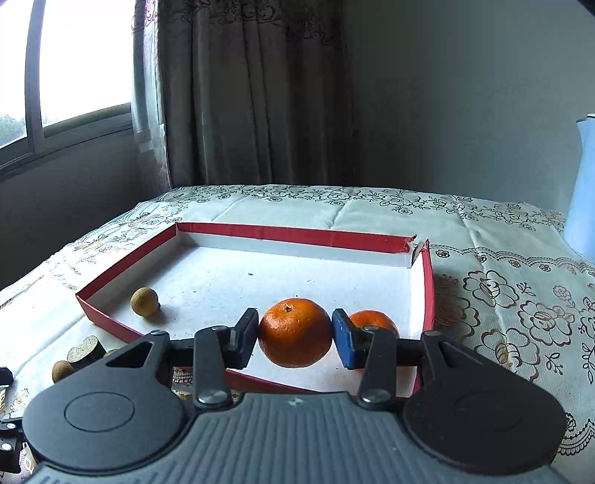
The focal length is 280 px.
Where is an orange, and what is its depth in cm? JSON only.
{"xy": [295, 331], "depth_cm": 11.7}
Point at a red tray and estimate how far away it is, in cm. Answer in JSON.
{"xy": [301, 235], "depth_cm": 31.5}
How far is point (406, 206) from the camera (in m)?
0.454
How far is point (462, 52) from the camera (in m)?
0.699
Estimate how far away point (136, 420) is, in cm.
4.3
